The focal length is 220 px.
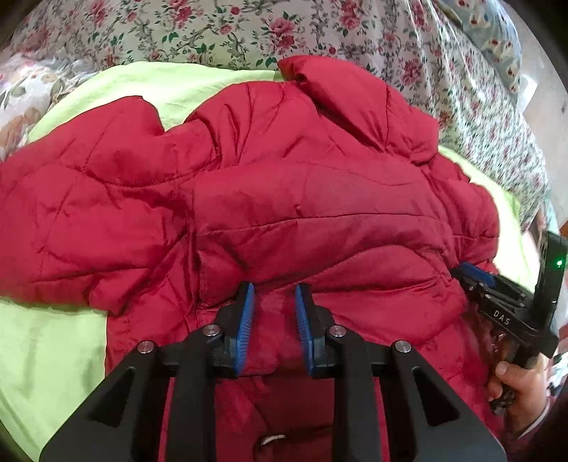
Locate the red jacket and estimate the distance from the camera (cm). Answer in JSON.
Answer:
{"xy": [320, 199], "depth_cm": 11.4}

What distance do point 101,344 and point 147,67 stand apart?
12.36 inches

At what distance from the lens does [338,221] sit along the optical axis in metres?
0.113

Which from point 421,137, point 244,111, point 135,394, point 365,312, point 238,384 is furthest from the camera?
point 421,137

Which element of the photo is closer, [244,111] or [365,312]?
[365,312]

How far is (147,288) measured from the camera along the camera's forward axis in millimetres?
100

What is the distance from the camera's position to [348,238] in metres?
0.114

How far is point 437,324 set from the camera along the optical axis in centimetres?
11.1

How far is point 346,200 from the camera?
0.385 ft

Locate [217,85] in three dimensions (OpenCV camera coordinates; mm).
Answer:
(-64, -166, 201)

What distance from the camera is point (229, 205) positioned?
104mm

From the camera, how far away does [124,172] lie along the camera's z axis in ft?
0.339

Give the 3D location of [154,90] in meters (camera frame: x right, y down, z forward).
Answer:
(-0.136, -0.161, 0.183)

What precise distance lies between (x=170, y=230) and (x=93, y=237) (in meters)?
0.048

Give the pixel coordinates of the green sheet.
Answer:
[43,355]

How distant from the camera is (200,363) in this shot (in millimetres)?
58

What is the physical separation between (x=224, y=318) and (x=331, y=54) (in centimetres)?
34.5

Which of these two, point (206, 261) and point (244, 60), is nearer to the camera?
point (206, 261)

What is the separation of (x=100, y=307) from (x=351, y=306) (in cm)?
14.8
